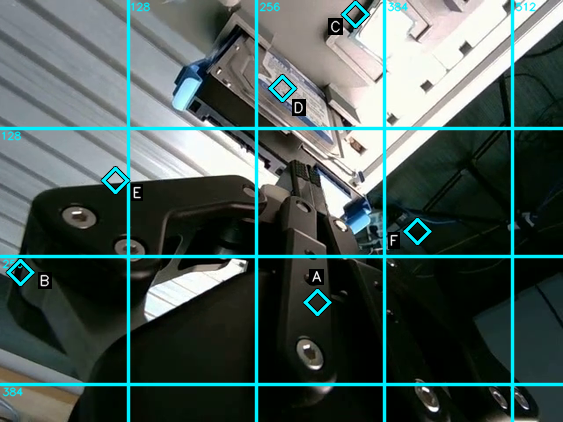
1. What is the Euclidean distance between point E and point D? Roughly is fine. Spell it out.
Two hundred forty millimetres.
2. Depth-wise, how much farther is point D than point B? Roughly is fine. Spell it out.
One hundred thirty-six millimetres.
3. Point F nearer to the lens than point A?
No.
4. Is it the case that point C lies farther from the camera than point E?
No.
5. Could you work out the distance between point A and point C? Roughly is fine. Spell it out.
Two hundred sixty-three millimetres.
